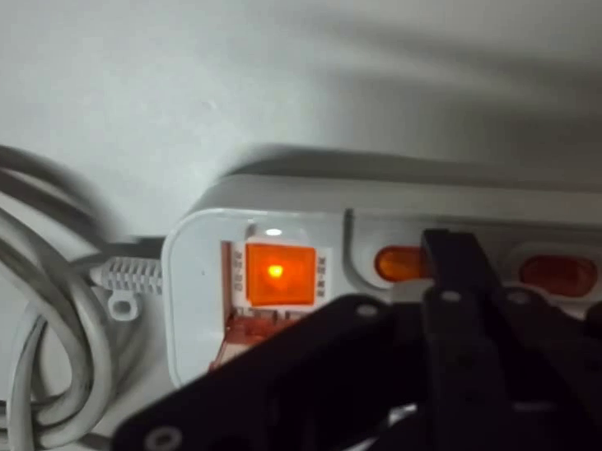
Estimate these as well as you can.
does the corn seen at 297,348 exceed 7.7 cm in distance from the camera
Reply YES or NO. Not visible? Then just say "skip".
skip

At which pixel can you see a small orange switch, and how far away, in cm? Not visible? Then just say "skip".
397,264, 17.5 cm

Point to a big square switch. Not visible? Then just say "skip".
281,274

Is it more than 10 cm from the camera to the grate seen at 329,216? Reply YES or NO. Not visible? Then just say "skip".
skip

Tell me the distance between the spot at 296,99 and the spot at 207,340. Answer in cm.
8.2

